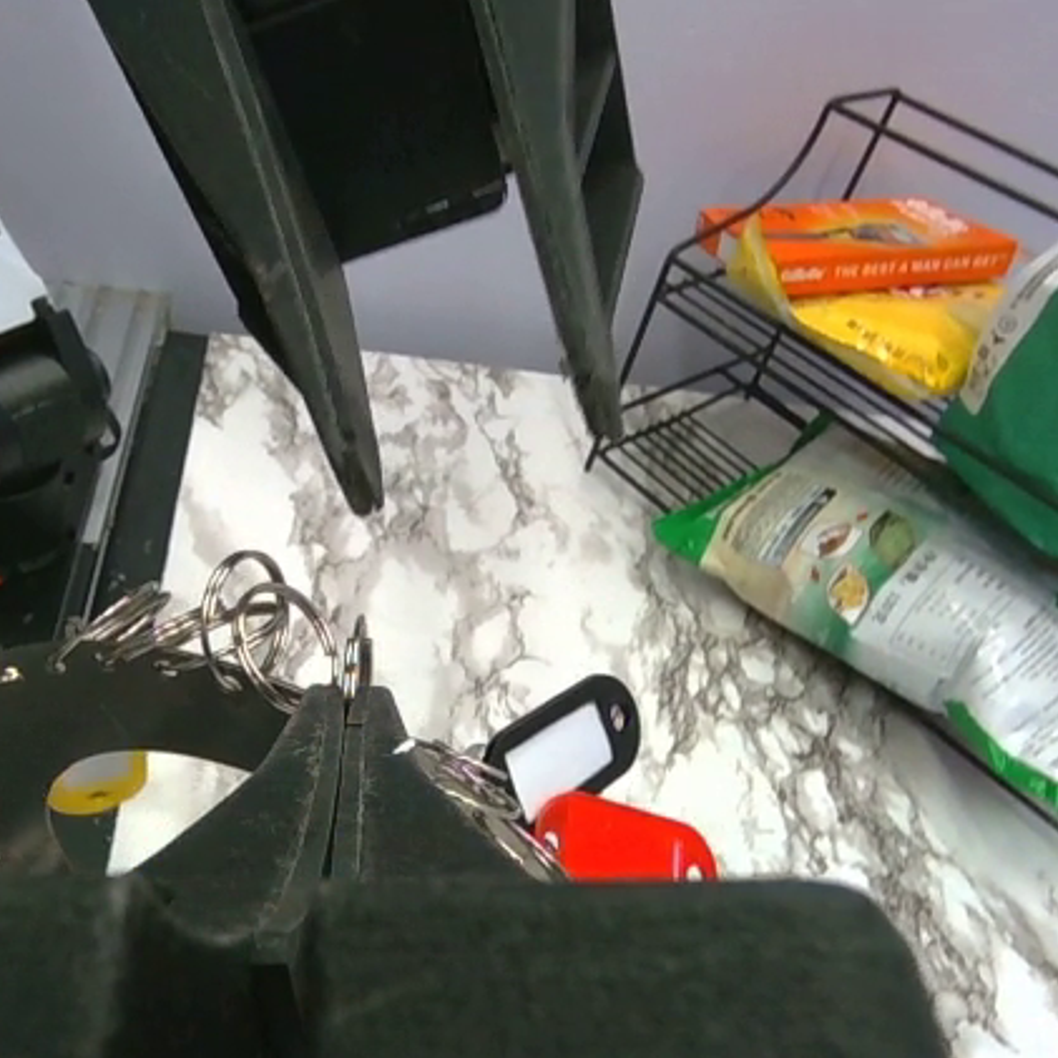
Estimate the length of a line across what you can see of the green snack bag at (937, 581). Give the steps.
True size ≈ 9.9 cm
Endpoints: (873, 676), (976, 525)
Apparent size = √((976 - 873)² + (676 - 525)²) = 183 px
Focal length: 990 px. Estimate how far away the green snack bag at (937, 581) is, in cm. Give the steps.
Depth = focal length × true size / apparent size = 990 × 9.9 / 183 = 53.6 cm
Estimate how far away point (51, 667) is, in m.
0.171
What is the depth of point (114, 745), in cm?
17.2
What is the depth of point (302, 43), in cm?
17.5
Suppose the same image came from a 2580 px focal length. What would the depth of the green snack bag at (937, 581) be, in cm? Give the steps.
Depth = focal length × true size / apparent size = 2580 × 9.9 / 183 = 139.6 cm
